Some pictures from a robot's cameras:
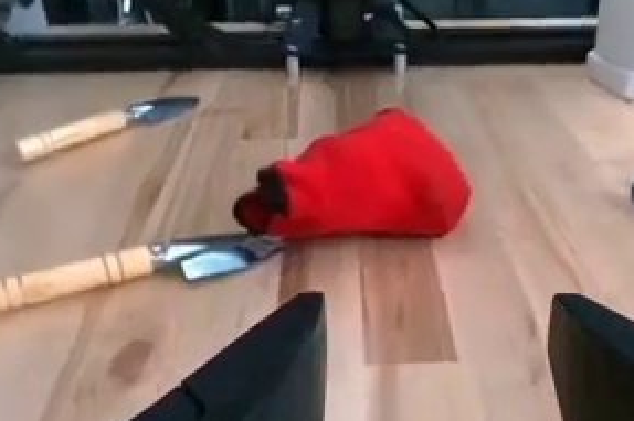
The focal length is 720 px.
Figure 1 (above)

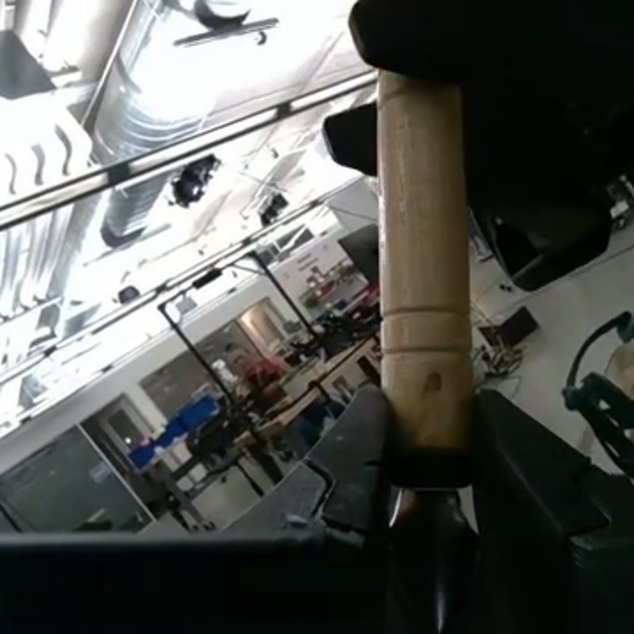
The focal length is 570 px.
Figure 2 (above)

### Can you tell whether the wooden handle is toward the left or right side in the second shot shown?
right

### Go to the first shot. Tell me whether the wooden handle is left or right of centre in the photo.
left

